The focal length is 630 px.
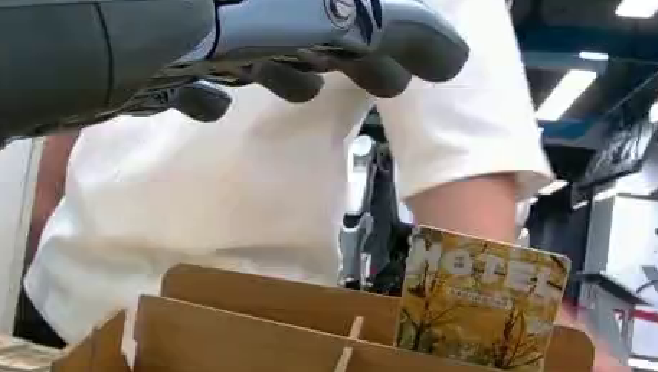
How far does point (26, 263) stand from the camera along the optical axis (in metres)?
0.707

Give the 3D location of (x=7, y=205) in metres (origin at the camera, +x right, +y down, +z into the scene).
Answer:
(-0.352, 0.021, 0.666)

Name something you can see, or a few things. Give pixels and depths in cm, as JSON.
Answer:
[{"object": "card", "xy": [480, 300], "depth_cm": 22.3}]

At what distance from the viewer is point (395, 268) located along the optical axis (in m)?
2.282

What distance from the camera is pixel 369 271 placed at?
91.87 inches

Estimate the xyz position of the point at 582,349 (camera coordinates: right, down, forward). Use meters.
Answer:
(0.101, 0.065, 0.250)

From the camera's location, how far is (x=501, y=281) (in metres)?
0.219

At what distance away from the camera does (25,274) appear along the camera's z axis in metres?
0.703

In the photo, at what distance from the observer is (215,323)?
257mm

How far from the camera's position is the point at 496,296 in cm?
22.1

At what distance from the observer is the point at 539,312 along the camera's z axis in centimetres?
21.7
